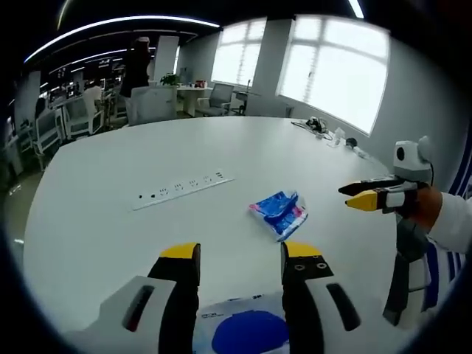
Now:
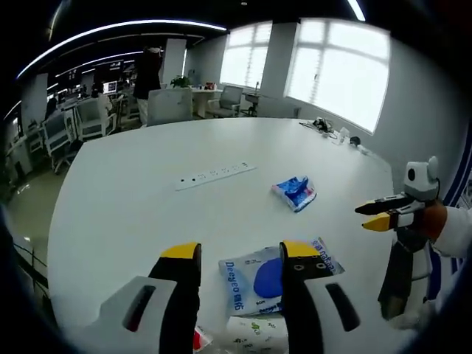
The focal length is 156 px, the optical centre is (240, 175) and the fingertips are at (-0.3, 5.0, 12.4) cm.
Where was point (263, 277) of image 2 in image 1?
[223, 336]
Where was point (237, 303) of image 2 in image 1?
out of view
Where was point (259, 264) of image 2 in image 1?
[220, 318]
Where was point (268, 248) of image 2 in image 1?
[234, 300]
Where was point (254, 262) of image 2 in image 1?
[213, 315]
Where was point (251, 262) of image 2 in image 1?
[209, 315]
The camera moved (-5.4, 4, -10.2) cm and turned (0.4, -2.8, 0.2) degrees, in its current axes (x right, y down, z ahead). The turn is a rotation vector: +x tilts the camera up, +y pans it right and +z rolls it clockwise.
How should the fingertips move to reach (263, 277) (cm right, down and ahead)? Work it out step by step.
Same point in image 1: (223, 336)
Lens distortion: too large to triangulate
Estimated depth ~ 22.2 cm
Right of the camera ~ 3.9 cm
Down from the camera ~ 17.3 cm
From the fingertips = (right, down, depth) - fingertips = (3.9, 17.3, 22.2) - (-0.3, 5.0, 12.4) = (4.2, 12.3, 9.8) cm
If I closed now, would that point be between the fingertips? no
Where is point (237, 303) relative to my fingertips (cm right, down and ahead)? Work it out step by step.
Same point in image 1: out of view, so can't triangulate
Estimated depth ~ 18.0 cm
Right of the camera ~ -0.6 cm
Down from the camera ~ 19.7 cm
From the fingertips = (right, down, depth) - fingertips = (-0.6, 19.7, 18.0) - (-0.3, 5.0, 12.4) = (-0.3, 14.7, 5.6) cm
If I closed now, would that point be between the fingertips? no
